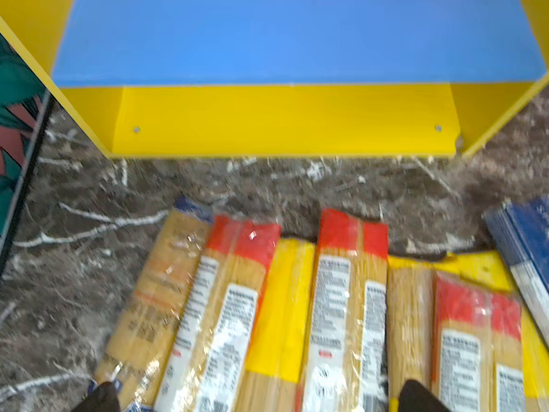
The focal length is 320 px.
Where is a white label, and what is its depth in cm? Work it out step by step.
Location: (219, 384)
Edge pixels: (203, 376), (238, 385)
Apparent size = sqrt((238 - 203)**2 + (385 - 376)**2) = 36 px
True size ~ 3.6 cm
Depth = focal length * true size / apparent size = 320 * 3.6 / 36 = 32.0 cm
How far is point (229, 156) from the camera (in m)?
0.45
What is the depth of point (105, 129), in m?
0.43
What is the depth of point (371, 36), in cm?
32.2
